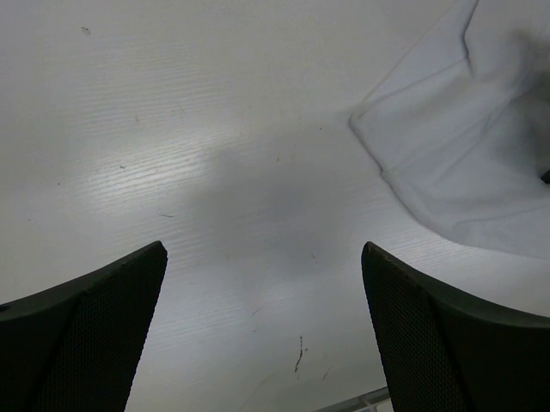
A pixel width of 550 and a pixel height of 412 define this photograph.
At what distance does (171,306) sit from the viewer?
321mm

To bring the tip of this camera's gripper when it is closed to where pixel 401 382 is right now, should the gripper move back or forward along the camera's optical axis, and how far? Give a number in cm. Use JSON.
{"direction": "back", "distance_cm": 4.9}

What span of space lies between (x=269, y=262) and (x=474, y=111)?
0.260m

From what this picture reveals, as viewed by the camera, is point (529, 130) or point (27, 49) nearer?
point (27, 49)

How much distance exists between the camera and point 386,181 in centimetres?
33.8

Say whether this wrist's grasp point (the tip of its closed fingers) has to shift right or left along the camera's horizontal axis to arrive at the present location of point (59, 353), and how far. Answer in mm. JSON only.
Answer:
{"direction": "left", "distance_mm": 43}

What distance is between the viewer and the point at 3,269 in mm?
292

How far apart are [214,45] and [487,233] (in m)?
0.340

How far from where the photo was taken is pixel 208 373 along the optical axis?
13.21 inches

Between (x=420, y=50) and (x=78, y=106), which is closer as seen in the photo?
(x=78, y=106)

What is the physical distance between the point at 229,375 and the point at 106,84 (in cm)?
29.7

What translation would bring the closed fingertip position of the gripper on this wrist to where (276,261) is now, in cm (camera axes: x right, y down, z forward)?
(0.7, 3.5, 18.2)

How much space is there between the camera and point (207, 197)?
0.313 metres

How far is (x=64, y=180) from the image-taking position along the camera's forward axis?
0.291m

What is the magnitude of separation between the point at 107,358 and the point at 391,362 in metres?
0.087

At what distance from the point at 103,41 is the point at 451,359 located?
328mm

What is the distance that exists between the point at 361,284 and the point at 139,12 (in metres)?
0.326

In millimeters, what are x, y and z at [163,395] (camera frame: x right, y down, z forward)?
(-110, 184, 331)

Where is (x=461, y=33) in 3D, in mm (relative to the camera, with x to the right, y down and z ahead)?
(184, -173, 330)

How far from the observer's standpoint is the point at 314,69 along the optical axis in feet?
1.026

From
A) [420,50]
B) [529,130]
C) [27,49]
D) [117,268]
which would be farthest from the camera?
[529,130]

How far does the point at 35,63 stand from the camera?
0.905 feet

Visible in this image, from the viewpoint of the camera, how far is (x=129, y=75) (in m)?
0.288

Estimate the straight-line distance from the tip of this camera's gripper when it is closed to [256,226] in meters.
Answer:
0.175

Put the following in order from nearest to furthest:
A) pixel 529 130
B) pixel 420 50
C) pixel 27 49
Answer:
pixel 27 49, pixel 420 50, pixel 529 130

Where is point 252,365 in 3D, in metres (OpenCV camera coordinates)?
(-0.023, 0.159, 0.342)

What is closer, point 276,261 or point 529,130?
point 276,261
